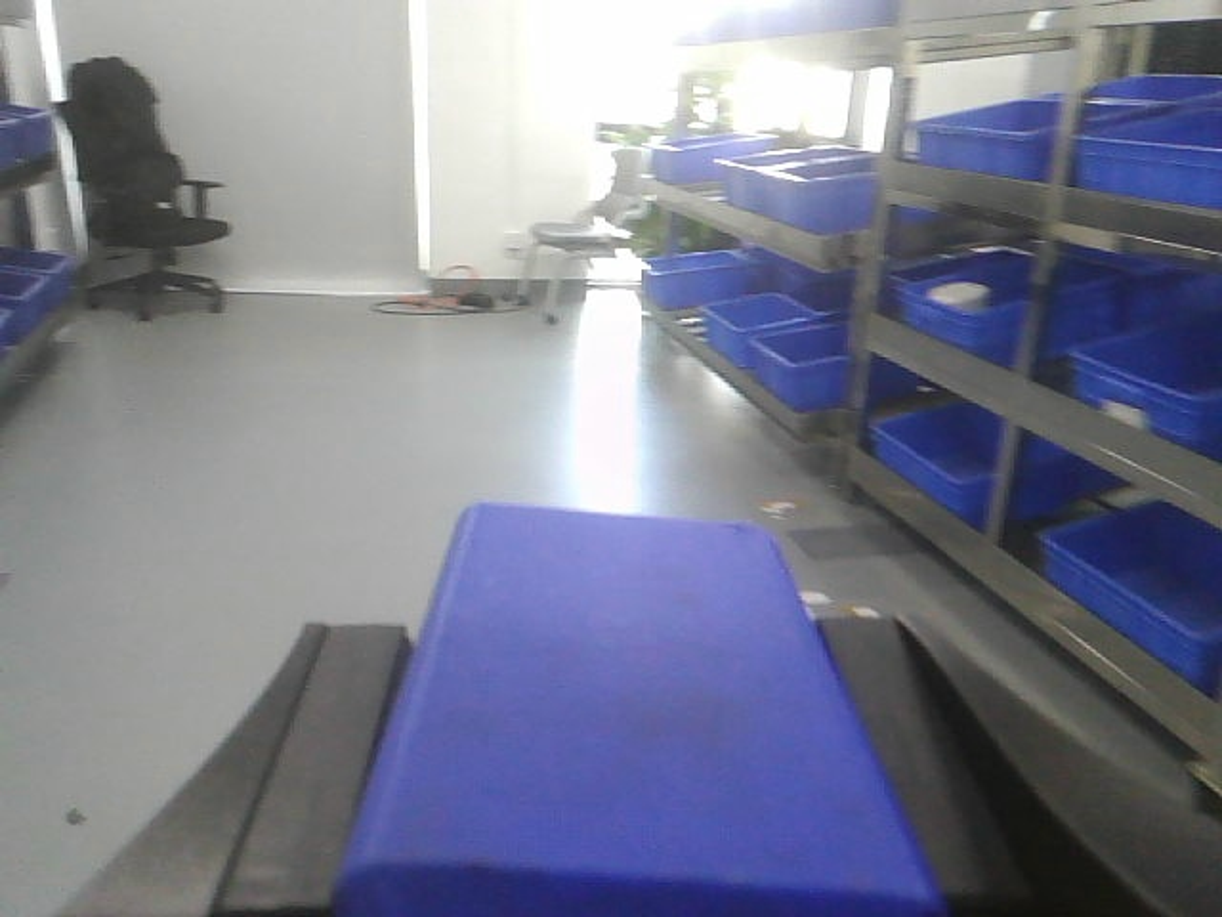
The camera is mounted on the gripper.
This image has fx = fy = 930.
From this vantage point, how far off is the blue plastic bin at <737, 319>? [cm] 353 centimeters, roughly.
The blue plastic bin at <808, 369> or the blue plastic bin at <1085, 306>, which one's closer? I'd say the blue plastic bin at <1085, 306>.
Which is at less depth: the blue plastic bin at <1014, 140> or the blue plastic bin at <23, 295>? The blue plastic bin at <1014, 140> is nearer.
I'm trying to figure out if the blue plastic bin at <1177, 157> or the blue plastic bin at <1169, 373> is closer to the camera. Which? The blue plastic bin at <1177, 157> is closest.
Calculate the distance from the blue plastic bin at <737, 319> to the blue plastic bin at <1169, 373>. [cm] Around 177 centimeters.
